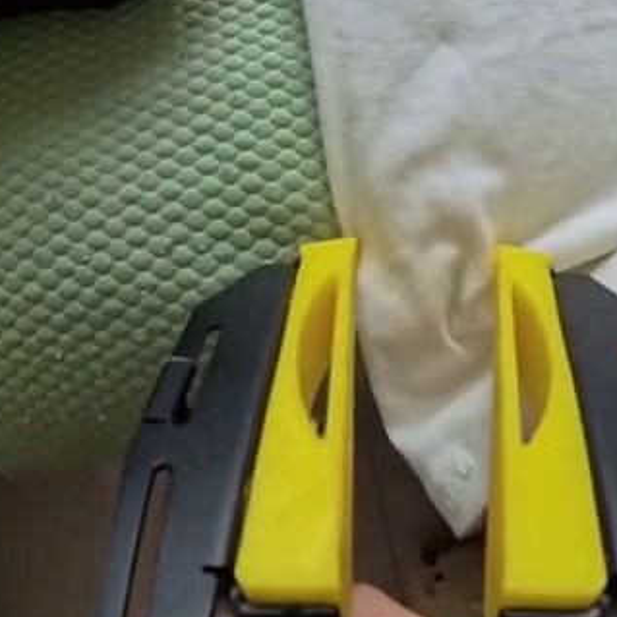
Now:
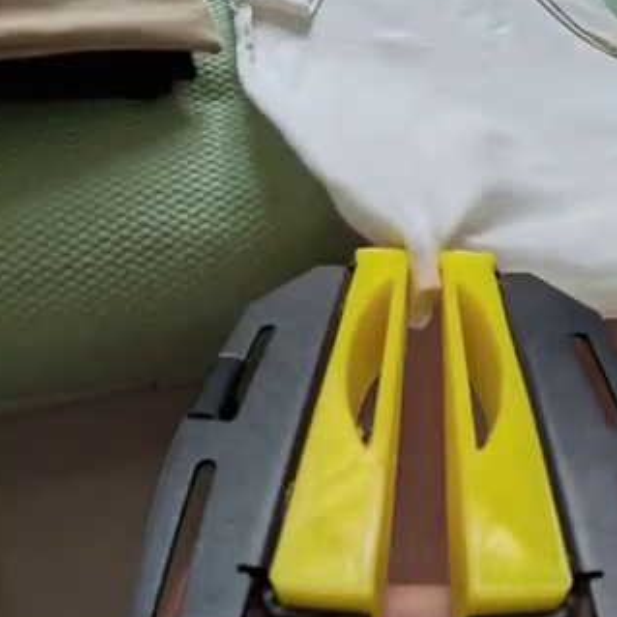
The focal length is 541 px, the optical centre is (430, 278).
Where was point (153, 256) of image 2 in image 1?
[89, 324]
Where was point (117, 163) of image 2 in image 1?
[25, 140]
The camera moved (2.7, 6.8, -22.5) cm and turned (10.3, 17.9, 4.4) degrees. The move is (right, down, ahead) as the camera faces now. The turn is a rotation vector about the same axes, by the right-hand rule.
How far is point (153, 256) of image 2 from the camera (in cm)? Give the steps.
Same point in image 1: (89, 324)
Lens distortion: too large to triangulate
Depth by eye ≈ 34.3 cm
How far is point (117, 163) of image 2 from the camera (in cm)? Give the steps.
Same point in image 1: (25, 140)
Lens distortion: too large to triangulate
Depth by eye ≈ 33.8 cm
